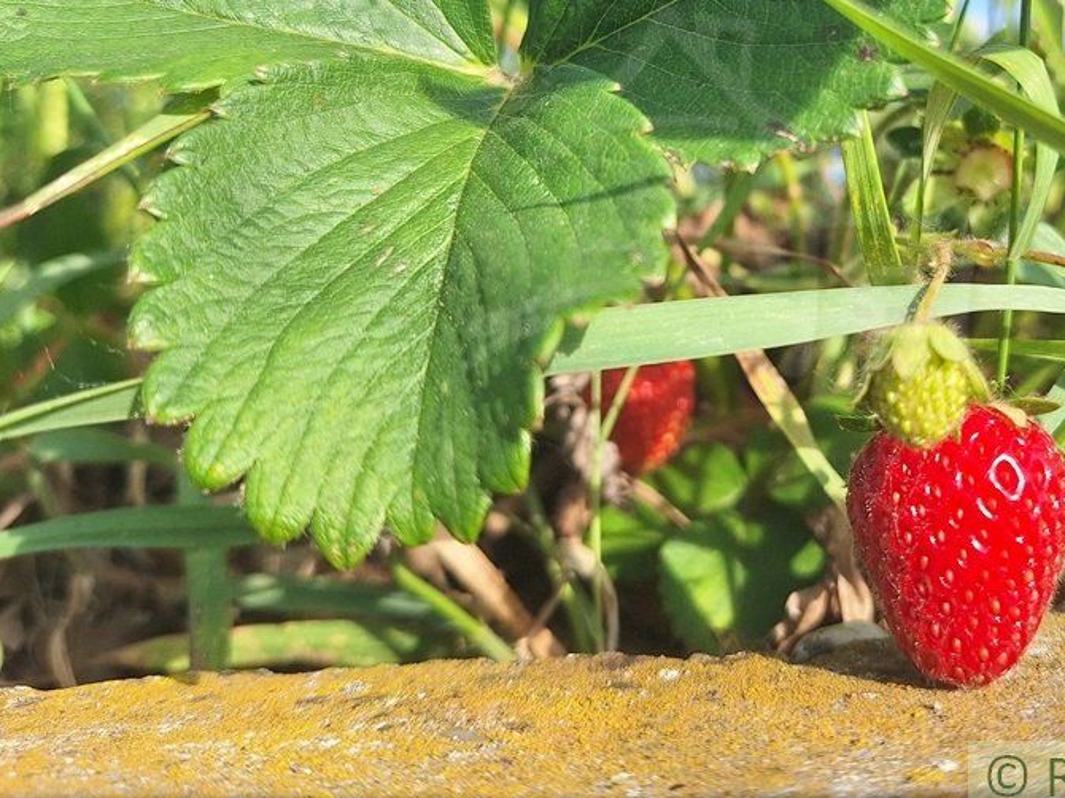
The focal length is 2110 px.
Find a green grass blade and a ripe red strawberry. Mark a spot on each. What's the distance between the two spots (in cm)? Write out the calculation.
Green grass blade: at (789, 318), depth ~ 23.0 cm
Ripe red strawberry: at (962, 541), depth ~ 22.0 cm
Gap in the image plane ~ 2.9 cm
Depth gap = 23.0 - 22.0 = 1.0 cm
Straight-line distance = sqrt(gap in the image plane**2 + depth gap**2) = sqrt(2.9**2 + 1.0**2) = 3.1 cm
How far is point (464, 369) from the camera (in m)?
0.213
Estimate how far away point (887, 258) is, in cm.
24.4
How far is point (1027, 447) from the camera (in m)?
0.225
